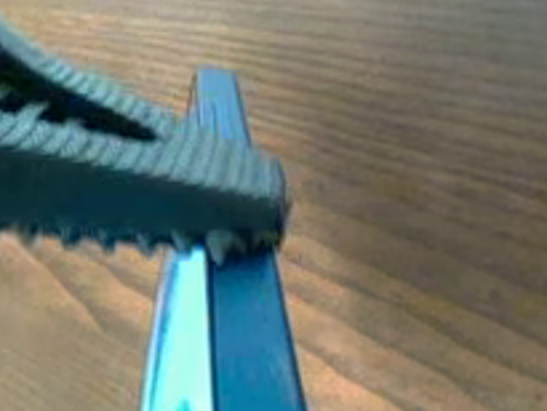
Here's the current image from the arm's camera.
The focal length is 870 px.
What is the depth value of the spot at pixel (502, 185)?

28cm

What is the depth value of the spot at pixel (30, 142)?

7cm

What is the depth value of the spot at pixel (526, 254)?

26cm

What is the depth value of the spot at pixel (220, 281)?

9cm

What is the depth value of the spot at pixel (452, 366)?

26cm

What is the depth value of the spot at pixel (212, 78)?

15cm

